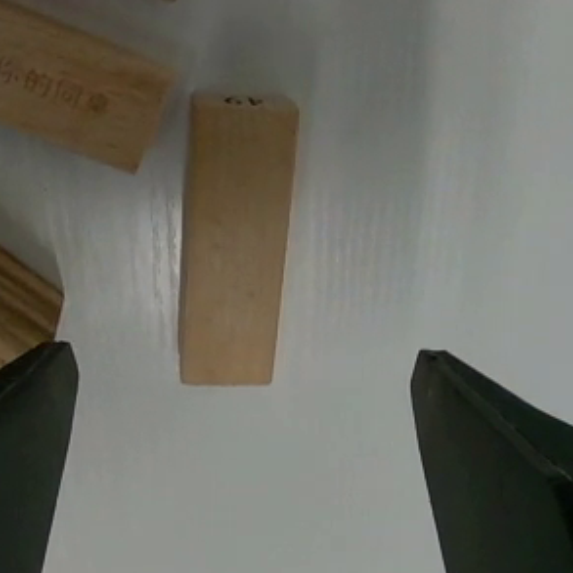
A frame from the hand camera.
Do you know how wide the lettered block at (x=243, y=137) is? Answer in centimetres. Leave out the unit.
=> 2.5
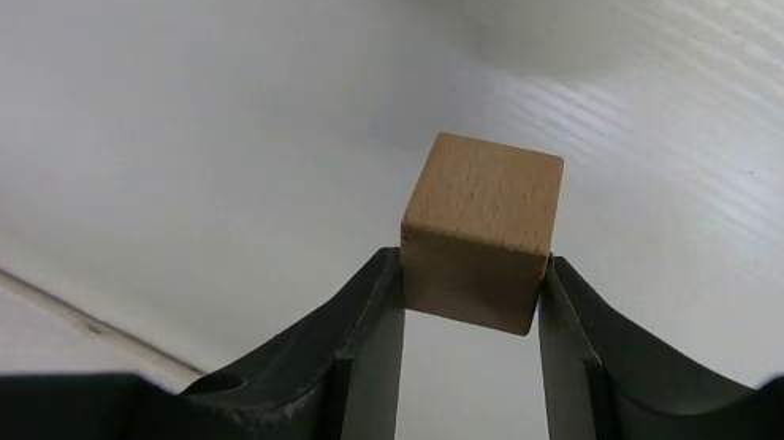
Do you know how wide the cube at (x=480, y=214) is? Answer in centimetres. Leave out the unit.
=> 3.0
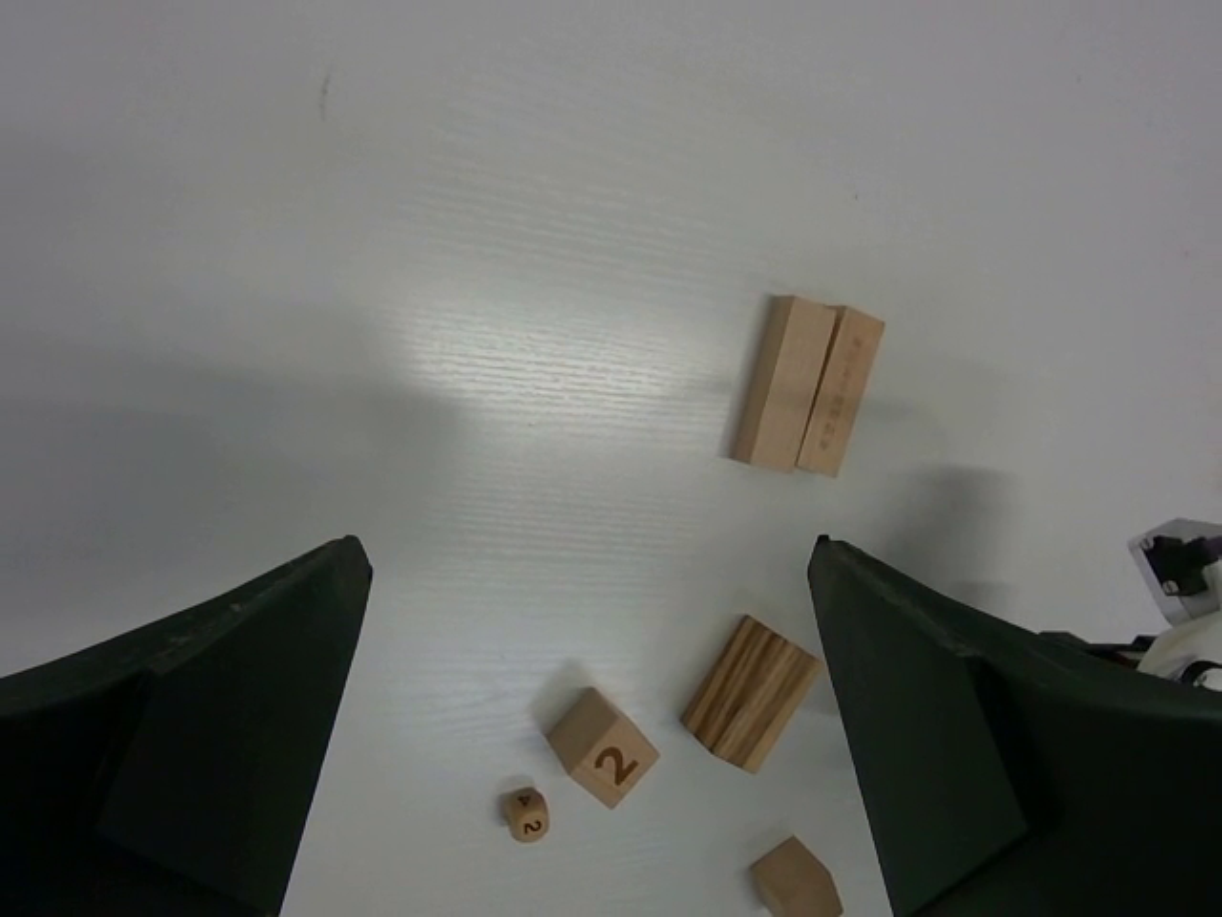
Do you know how wide the dark-grained wood block at (x=760, y=677) is? Answer in centimetres. Leave out the unit.
=> 3.9
